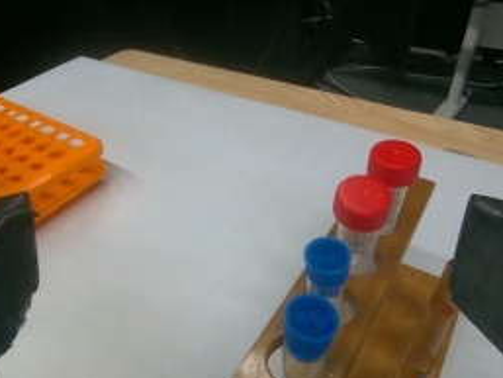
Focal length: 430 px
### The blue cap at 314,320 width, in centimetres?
about 1.6 centimetres

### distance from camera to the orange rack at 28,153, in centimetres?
about 37.6 centimetres

